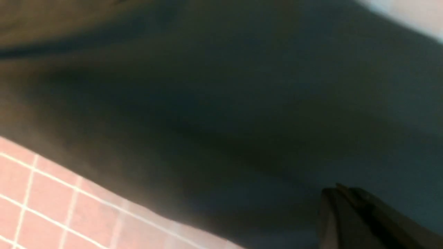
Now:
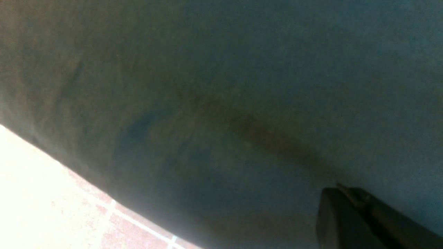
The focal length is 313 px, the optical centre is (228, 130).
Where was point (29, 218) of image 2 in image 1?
[55, 224]
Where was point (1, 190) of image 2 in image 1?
[33, 203]
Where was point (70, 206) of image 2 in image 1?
[88, 211]
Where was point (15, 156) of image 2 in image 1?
[44, 175]
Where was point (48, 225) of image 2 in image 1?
[71, 228]
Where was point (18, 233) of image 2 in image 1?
[47, 238]
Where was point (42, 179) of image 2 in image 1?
[65, 191]
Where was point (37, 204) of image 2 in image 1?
[62, 212]
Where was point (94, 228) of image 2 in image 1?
[107, 227]
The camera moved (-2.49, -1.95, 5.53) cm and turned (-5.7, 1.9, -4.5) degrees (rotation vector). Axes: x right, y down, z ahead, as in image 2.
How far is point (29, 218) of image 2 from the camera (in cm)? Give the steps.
Same point in image 1: (55, 224)
Lens distortion: small
Without the rotation = (55, 224) rotated by (5.7, -1.9, 4.5) degrees = (40, 178)
Disparity in y = 178 − 218 = -40 px
Pixels from centre = 178 − 130 = 48 px
Depth = (focal length × move down − pixels from centre × move ahead) ÷ disparity = (313 × (-1.95) − 48 × 5.53) ÷ (-40) = (-610.35 − 265.44) ÷ (-40) = -875.79 ÷ (-40) = 21.9 cm
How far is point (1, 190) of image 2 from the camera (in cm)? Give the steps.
Same point in image 1: (33, 203)
Lens distortion: small
Without the rotation = (33, 203) rotated by (5.7, -1.9, 4.5) degrees = (18, 156)
Disparity in y = 156 − 190 = -34 px
Pixels from centre = 156 − 130 = 26 px
Depth = (focal length × move down − pixels from centre × move ahead) ÷ disparity = (313 × (-1.95) − 26 × 5.53) ÷ (-34) = (-610.35 − 143.78) ÷ (-34) = -754.13 ÷ (-34) = 22.2 cm
